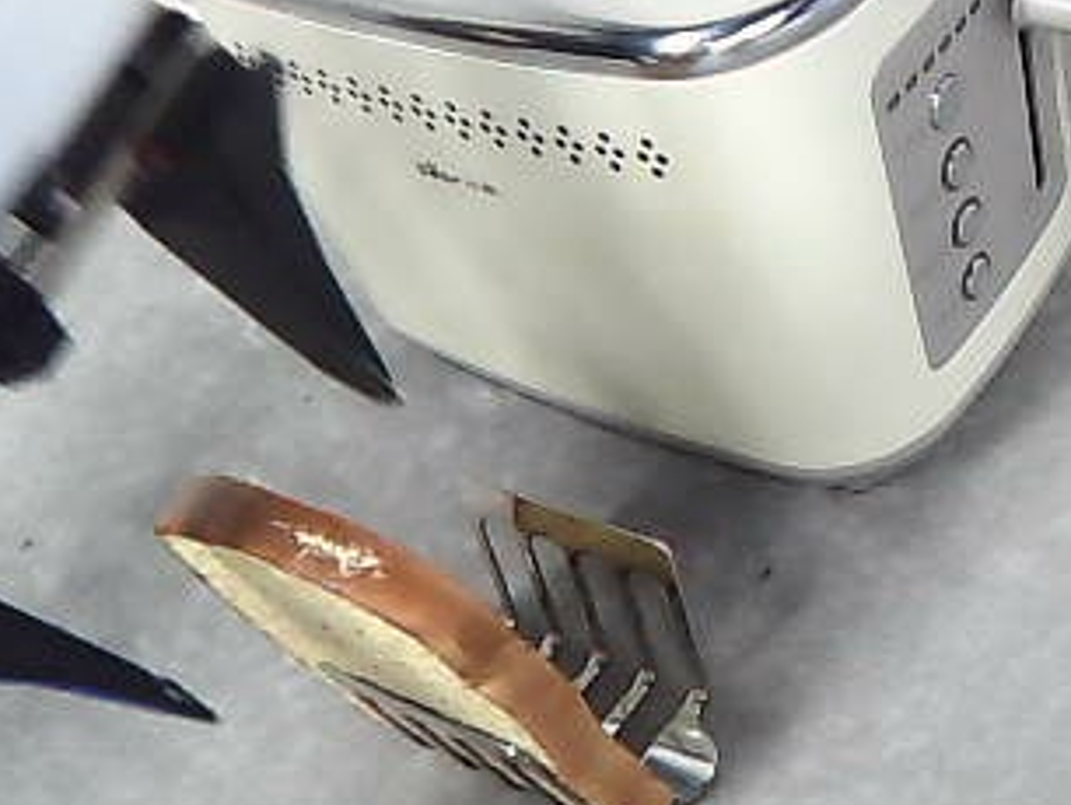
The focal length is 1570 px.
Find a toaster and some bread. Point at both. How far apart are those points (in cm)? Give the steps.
Toaster: pixel (677, 96), depth ≈ 37.5 cm
Bread: pixel (348, 603), depth ≈ 35.7 cm
Difference in the image plane ≈ 14.2 cm
Depth difference = 37.5 - 35.7 = 1.8 cm
Total distance = √(difference in the image plane² + depth difference²) = √(14.2² + 1.8²) = 14.3 cm
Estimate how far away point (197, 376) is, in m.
0.640
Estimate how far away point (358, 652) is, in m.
0.404
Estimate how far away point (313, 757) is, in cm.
51.3
